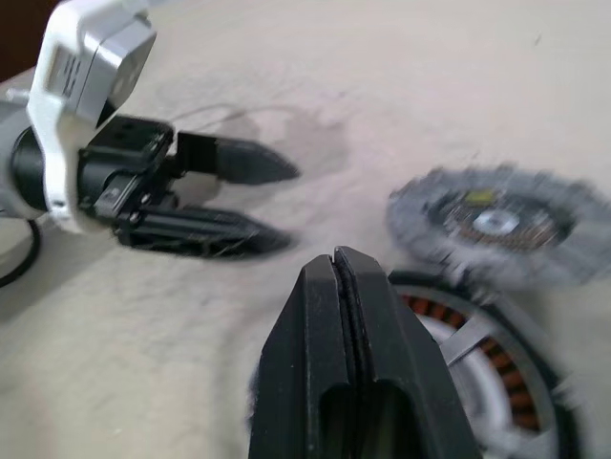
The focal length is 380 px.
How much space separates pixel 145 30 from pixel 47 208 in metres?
0.11

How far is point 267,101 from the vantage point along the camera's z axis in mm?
317

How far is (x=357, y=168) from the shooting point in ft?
0.77

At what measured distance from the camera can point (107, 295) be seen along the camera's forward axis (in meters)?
0.21

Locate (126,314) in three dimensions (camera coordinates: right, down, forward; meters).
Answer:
(-0.095, 0.046, 0.204)

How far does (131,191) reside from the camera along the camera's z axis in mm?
175

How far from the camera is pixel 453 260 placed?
0.15 metres

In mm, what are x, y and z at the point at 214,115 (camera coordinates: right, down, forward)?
(-75, -99, 326)

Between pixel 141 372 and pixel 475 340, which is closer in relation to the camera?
pixel 475 340

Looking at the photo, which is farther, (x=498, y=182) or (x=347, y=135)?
(x=347, y=135)

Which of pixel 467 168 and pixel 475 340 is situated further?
pixel 467 168

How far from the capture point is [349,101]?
0.29 meters

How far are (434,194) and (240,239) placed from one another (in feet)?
0.31

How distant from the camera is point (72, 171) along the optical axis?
172 millimetres

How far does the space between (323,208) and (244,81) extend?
0.650ft

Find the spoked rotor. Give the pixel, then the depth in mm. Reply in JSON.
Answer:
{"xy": [467, 340], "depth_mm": 132}

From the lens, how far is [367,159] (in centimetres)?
23.8

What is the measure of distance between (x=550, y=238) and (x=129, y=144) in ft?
0.62
